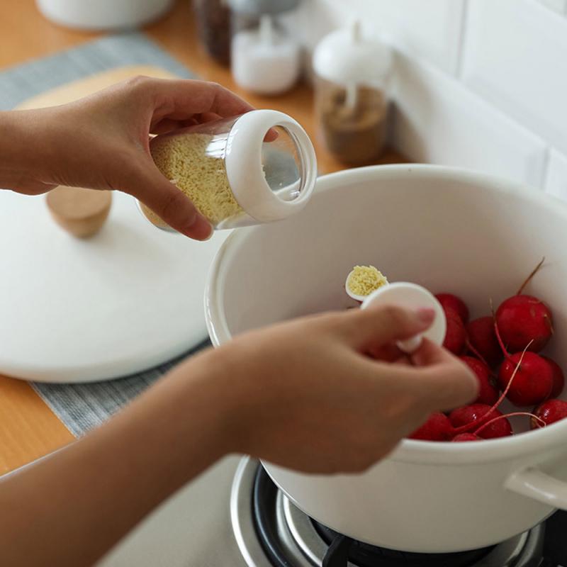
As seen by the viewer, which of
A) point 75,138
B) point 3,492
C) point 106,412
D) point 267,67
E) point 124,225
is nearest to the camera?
point 3,492

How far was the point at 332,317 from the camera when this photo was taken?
0.46 m

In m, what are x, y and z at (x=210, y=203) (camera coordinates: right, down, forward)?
(-0.05, -0.06, 0.63)

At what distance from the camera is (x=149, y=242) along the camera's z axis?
94 cm

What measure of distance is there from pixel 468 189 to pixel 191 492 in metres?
0.34

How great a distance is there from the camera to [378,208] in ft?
2.41

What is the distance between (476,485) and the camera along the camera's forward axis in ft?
1.69

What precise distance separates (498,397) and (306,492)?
0.23 m

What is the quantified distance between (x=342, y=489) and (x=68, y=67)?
0.87 metres

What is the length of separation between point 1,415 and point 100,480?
416mm

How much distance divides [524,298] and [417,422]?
12.1 inches

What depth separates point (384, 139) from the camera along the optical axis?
1.08m

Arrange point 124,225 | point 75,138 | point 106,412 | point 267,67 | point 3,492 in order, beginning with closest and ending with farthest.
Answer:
point 3,492
point 75,138
point 106,412
point 124,225
point 267,67

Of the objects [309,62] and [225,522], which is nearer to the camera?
[225,522]

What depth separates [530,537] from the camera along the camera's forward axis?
685 millimetres

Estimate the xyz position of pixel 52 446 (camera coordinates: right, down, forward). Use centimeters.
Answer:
(-20, 14, 77)

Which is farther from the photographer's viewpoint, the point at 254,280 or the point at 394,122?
the point at 394,122

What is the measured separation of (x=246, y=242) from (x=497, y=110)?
0.39 meters

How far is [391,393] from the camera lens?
438mm

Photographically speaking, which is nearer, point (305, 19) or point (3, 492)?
point (3, 492)

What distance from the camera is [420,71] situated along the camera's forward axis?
1.00 m

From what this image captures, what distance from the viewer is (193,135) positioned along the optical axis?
0.66 metres

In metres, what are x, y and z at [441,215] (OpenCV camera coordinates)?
(0.13, -0.06, 0.74)
